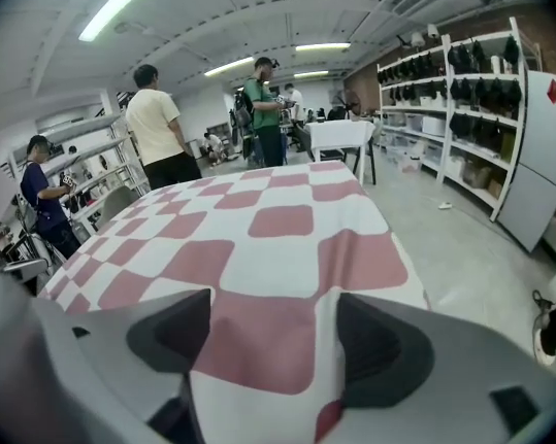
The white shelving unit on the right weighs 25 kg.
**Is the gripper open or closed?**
It is open.

**how far between the spot at (270,219) and point (275,255)
Use a full sentence.**
The 3D distance between the spot at (270,219) and point (275,255) comes to 0.070 metres.

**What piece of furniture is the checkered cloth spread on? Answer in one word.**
Table

**Depth reading at point (262,124)? Use a full sentence.**
The range from the camera to point (262,124) is 1.479 metres.

**What is the depth value of point (275,255)? Use a full sentence.**
From the viewpoint of this photo, point (275,255) is 0.171 metres away.

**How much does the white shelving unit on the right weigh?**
The white shelving unit on the right weighs 25 kg.

**Estimate how far from the lens the spot at (270,219) is. Use a full sentence.**
From where the picture was taken, the spot at (270,219) is about 0.227 metres away.

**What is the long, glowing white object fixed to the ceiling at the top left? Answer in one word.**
Light

